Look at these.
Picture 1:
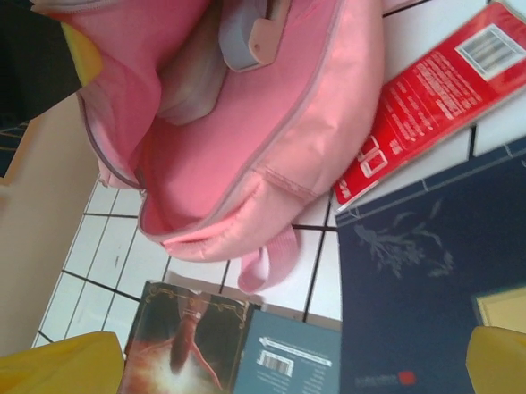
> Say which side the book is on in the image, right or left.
right
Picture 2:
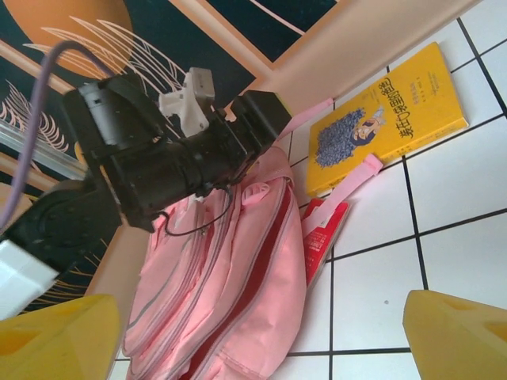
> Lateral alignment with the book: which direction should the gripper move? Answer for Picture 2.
right
